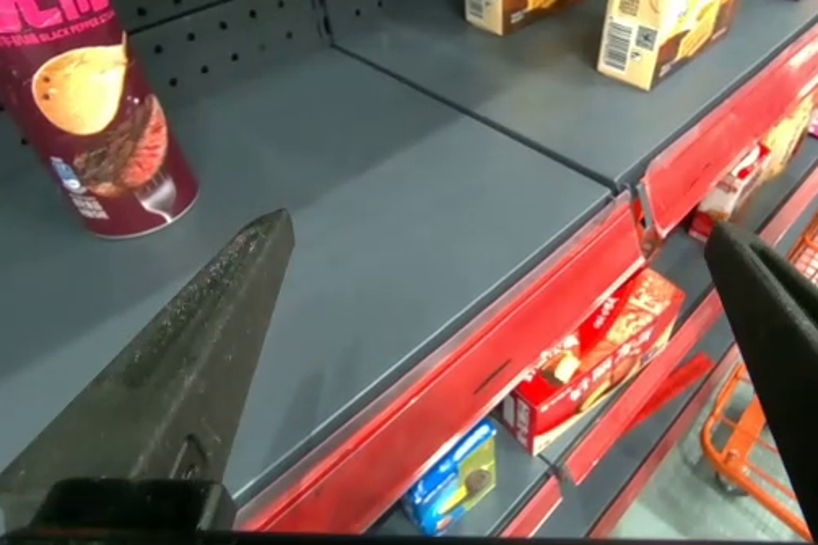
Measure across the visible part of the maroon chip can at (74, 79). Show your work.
Real size ~ 5.9 cm
Edge pixels: (17, 119), (127, 42)
Size in pixels = sqrt((127 - 17)**2 + (119 - 42)**2) = 134 px
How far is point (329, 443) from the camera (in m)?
0.206
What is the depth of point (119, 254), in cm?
27.7
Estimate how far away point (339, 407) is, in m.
0.211
